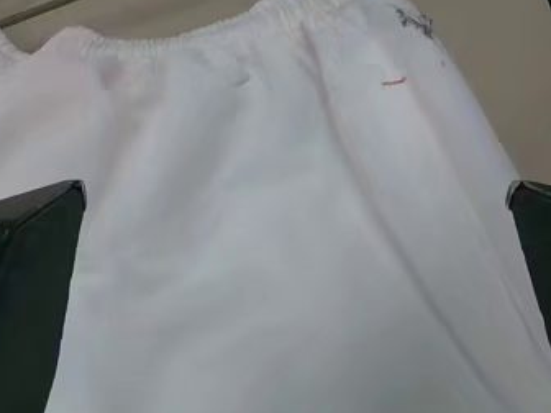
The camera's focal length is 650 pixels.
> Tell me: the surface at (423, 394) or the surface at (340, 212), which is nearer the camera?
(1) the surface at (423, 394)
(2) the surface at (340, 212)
1
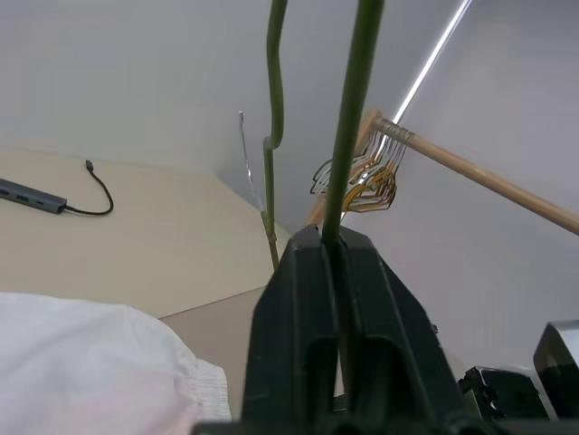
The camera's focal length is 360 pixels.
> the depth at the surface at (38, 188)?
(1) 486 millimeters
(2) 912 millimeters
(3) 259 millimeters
1
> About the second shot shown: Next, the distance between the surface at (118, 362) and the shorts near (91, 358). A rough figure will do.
20 millimeters.
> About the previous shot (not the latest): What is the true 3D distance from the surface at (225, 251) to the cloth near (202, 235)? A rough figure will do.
10 millimeters.
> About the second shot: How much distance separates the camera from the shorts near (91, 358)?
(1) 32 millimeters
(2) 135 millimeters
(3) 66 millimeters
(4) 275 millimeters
4
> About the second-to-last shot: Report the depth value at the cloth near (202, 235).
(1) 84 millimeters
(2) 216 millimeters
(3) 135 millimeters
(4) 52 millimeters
2
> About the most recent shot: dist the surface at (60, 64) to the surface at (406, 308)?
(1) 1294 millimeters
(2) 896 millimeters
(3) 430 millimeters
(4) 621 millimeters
4
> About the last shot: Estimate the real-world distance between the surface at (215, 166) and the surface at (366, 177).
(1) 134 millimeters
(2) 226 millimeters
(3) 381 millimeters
3
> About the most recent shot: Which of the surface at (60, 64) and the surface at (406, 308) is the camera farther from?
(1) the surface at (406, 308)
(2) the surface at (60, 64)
2
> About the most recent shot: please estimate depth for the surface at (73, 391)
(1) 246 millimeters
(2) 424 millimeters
1
